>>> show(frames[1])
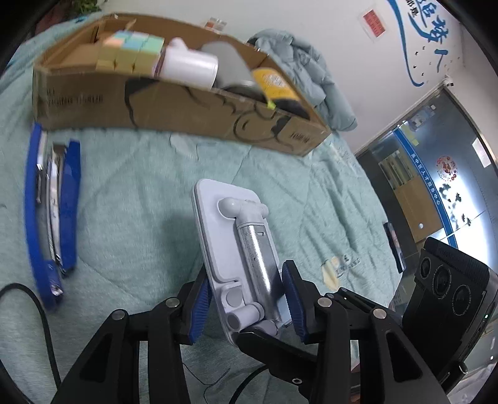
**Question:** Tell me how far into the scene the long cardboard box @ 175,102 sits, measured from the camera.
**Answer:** 6.4 inches.

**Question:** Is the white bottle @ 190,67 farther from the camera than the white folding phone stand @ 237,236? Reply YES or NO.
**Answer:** YES.

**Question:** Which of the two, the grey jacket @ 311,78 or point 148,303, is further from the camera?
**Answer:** The grey jacket @ 311,78.

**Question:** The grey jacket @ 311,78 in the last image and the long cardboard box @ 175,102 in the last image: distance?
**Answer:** 23.3 inches.

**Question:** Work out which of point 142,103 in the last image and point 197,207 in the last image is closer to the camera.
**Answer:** Point 197,207 in the last image.

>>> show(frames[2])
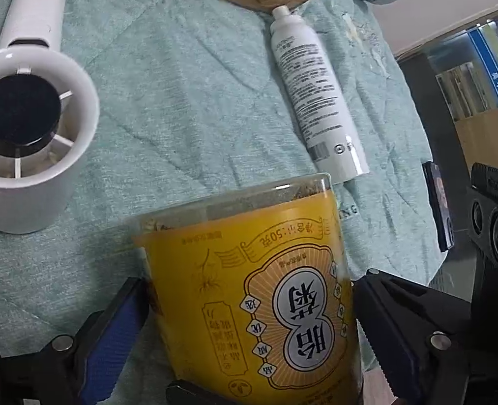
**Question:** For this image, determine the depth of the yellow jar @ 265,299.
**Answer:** 3.6 inches.

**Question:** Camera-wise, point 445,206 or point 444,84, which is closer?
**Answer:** Point 445,206.

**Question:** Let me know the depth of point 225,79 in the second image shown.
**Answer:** 8.4 inches.

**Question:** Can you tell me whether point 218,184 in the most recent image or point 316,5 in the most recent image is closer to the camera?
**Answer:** Point 218,184 in the most recent image.

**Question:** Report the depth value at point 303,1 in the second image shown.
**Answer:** 10.1 inches.

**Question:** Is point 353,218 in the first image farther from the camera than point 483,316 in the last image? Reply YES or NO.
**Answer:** YES.

